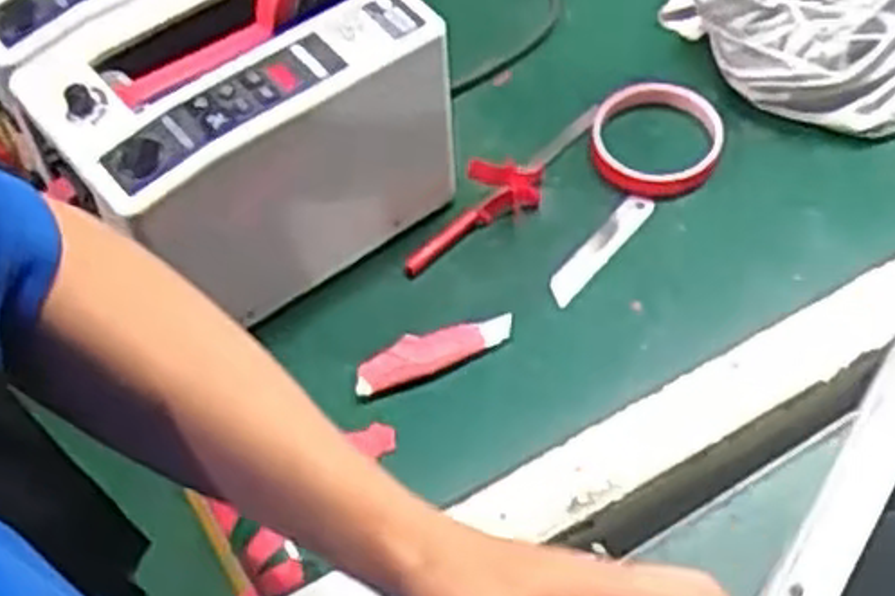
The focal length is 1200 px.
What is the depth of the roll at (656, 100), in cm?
78.5
